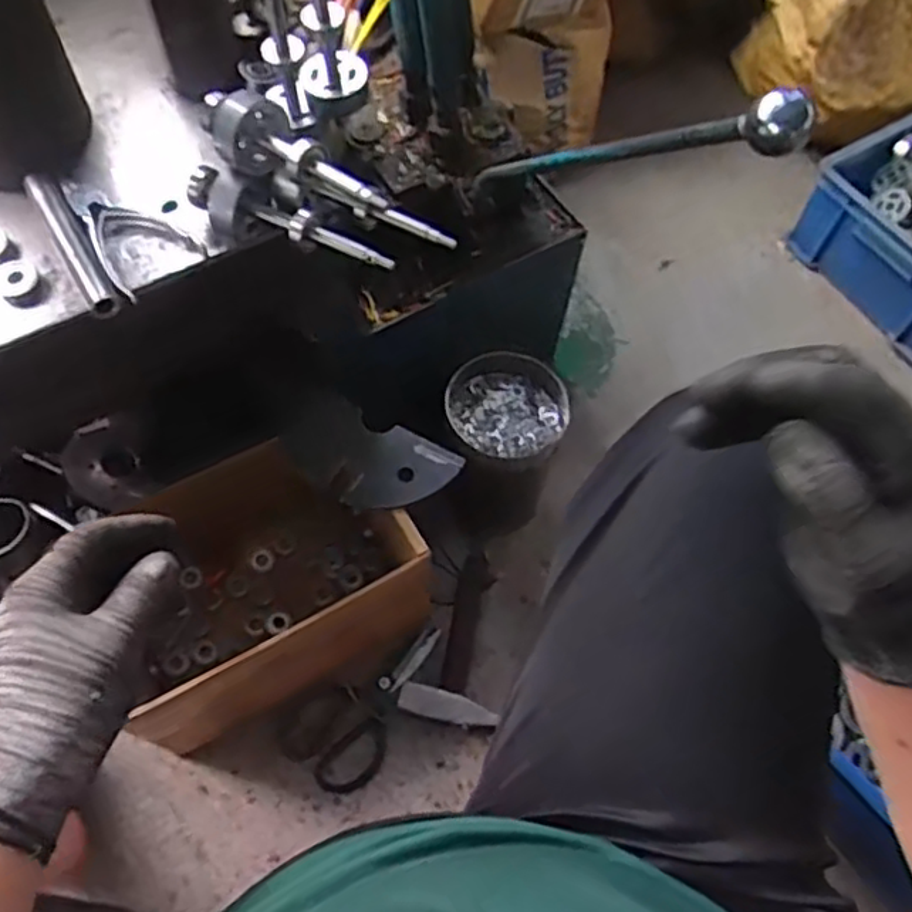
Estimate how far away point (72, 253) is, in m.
0.59
